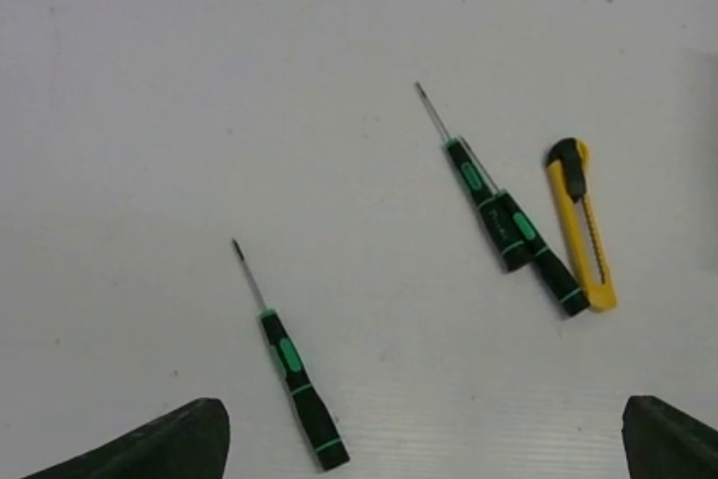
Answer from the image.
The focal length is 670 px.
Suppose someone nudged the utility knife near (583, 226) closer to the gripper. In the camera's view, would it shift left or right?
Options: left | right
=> left
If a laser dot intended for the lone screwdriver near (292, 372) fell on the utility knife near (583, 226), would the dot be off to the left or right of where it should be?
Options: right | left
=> right
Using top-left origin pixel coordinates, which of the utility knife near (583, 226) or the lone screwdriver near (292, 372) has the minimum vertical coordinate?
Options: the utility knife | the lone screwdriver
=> the utility knife
